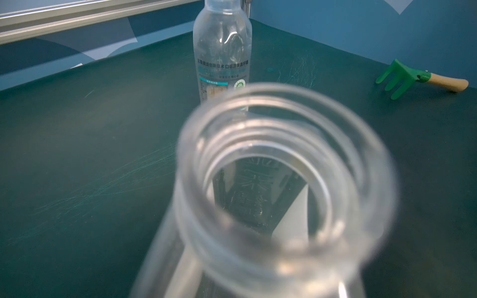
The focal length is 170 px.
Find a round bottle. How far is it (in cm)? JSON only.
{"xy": [221, 51], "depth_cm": 15.1}
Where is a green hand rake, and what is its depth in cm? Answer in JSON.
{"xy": [403, 77], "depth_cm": 30.2}
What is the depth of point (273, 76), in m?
0.34
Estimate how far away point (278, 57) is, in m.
0.39
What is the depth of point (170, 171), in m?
0.21
